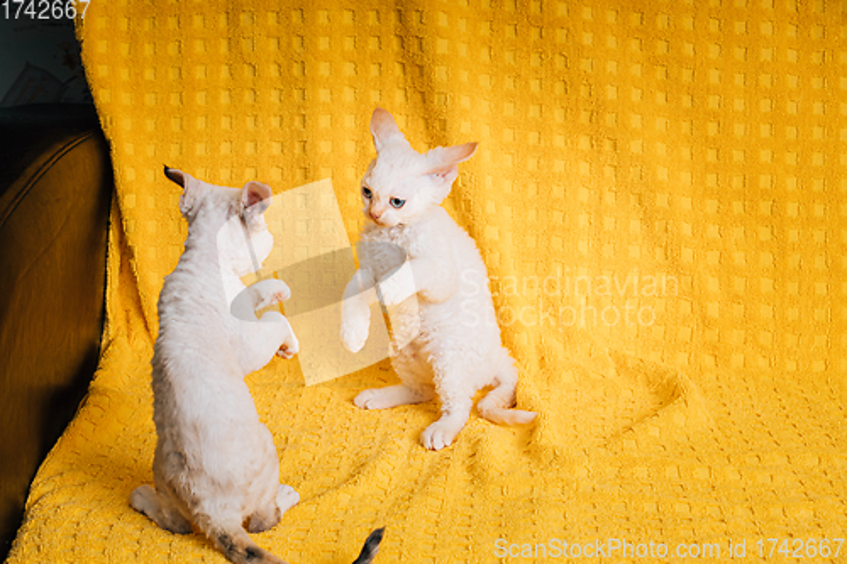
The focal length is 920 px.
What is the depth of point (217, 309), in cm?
54.2
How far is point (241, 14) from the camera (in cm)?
74.0
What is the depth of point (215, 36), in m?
0.74
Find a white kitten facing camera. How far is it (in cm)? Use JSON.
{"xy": [426, 292], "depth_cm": 65.6}
